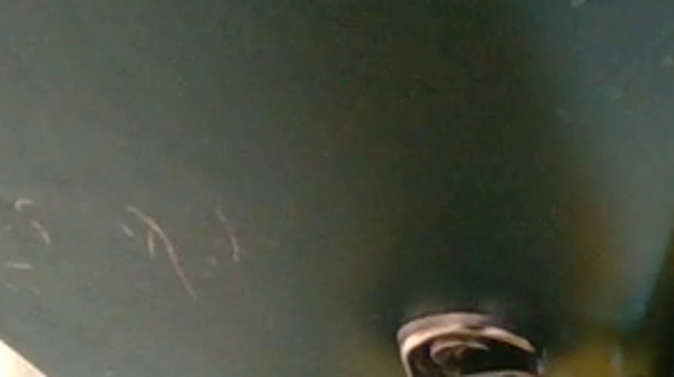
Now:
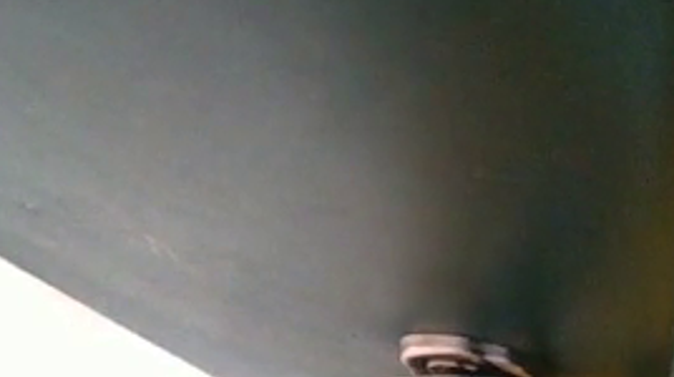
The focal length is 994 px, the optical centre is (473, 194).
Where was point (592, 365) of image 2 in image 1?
on the gripper
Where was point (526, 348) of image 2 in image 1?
on the gripper
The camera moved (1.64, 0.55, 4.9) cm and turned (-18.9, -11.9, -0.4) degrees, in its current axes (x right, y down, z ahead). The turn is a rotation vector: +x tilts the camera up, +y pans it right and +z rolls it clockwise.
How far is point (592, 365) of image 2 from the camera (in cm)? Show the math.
Match in image 1: it moves with the camera, so can't triangulate
Depth by eye ≈ 7.9 cm
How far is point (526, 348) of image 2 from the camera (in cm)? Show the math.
Match in image 1: it moves with the camera, so can't triangulate
Depth by eye ≈ 7.9 cm
